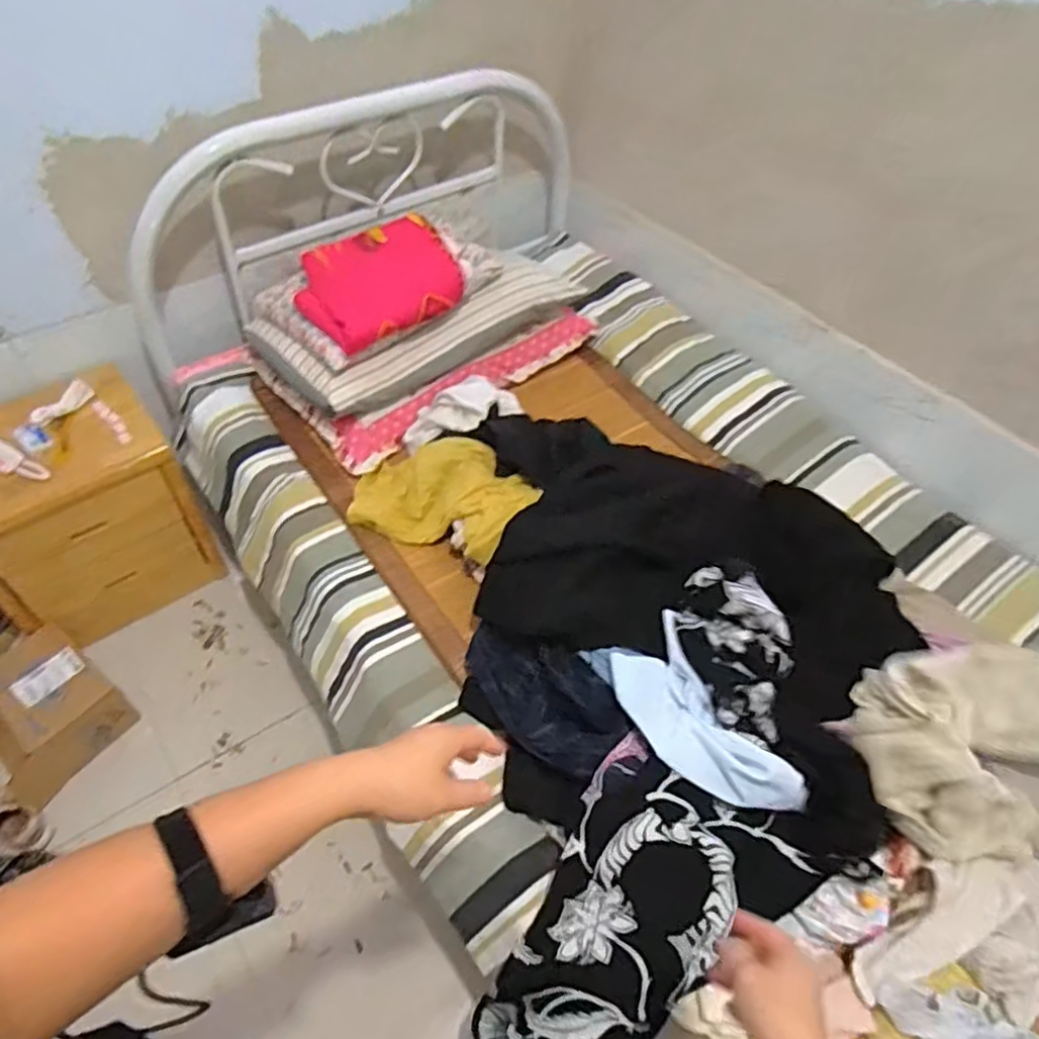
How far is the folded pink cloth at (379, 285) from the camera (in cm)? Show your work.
Edge pixels: (296, 310), (449, 240)
Physical span ≈ 33.1 cm
Span in pixels = √((449 - 296)² + (310 - 240)²) = 168 px
Focal length ≈ 680 px
Depth = focal length × physical span / span in pixels = 680 × 33.1 / 168 = 134.0 cm
